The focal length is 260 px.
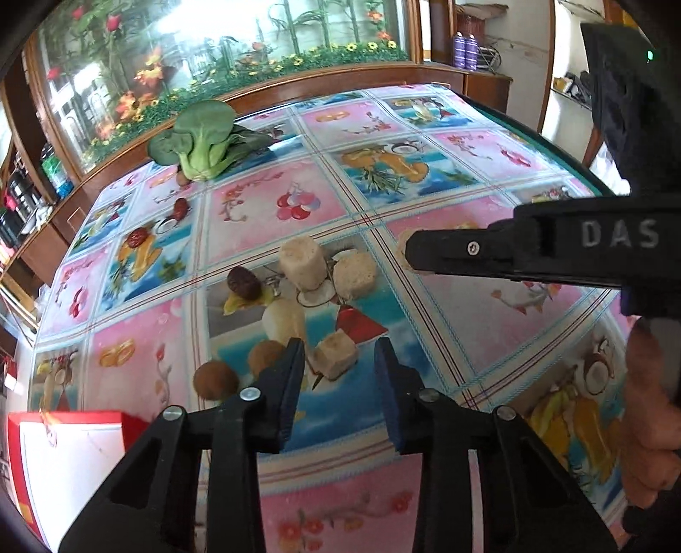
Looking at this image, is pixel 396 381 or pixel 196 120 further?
pixel 196 120

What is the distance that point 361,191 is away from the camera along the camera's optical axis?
228 millimetres

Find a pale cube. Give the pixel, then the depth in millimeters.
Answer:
(335, 355), 119 millimeters

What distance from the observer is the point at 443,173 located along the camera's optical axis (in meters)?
0.238

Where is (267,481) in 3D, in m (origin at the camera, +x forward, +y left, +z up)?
(0.101, 0.036, -0.103)

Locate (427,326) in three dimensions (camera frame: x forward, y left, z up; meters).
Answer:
(0.145, -0.052, -0.027)

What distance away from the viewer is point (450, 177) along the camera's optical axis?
0.233 m

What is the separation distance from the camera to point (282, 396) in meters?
0.078

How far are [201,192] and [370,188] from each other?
20.0 centimetres

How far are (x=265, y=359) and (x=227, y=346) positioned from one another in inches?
1.58

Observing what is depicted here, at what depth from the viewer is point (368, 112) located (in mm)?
356

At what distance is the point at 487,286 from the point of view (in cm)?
15.5

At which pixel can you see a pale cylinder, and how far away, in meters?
(302,264), 0.152 meters

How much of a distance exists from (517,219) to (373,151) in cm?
26.2

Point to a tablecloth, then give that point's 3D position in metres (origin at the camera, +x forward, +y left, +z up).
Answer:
(446, 332), at (0.141, -0.063, -0.030)

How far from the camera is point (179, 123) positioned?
231 millimetres

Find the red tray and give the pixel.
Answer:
(64,451)

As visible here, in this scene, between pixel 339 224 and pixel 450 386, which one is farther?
pixel 339 224

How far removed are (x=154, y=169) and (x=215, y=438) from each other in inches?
19.32

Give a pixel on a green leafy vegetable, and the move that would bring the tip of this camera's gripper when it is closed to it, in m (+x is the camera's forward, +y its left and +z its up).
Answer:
(204, 143), offset (0.122, 0.159, 0.199)

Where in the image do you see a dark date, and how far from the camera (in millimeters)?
(243, 283), 162 millimeters

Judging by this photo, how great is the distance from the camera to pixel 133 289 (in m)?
0.192

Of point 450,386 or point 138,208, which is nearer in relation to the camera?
point 450,386
